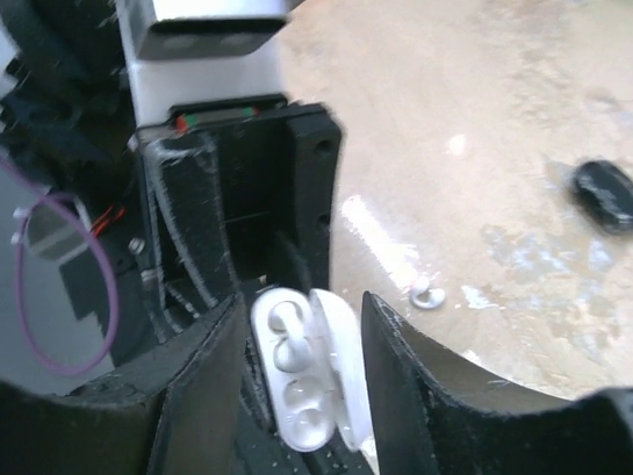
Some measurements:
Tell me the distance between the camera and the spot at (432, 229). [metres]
0.396 m
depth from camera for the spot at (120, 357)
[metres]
0.393 m
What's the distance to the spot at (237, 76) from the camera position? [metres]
0.171 m
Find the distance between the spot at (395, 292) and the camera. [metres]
0.379 m
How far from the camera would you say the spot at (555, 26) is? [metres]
0.458 m
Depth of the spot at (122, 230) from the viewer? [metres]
0.441 m
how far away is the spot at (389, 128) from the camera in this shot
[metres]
0.445 m
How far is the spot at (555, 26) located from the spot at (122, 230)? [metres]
0.472 m
